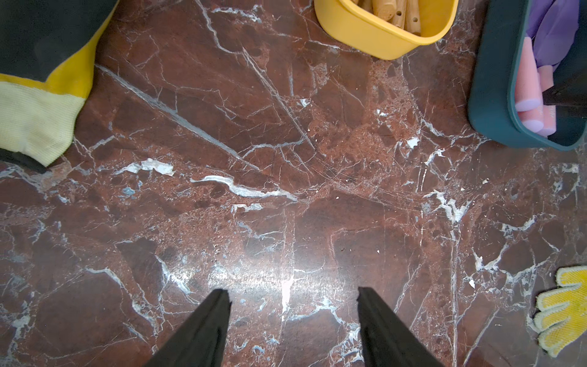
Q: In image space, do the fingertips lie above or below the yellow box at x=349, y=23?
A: below
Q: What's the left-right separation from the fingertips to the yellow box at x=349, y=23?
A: right by 6.3 cm
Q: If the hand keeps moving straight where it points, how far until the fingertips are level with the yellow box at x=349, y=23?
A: 21.2 cm
